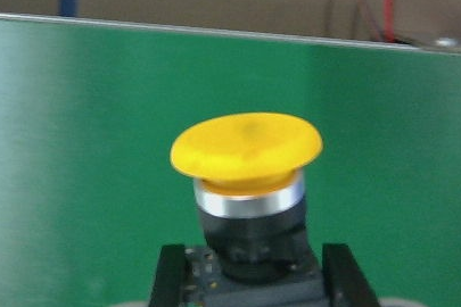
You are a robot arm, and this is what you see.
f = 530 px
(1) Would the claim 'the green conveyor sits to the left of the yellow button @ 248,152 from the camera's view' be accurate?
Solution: yes
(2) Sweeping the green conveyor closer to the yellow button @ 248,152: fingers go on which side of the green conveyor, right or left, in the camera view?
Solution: left
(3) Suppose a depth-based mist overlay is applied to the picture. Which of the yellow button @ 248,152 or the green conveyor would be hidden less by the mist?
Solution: the yellow button
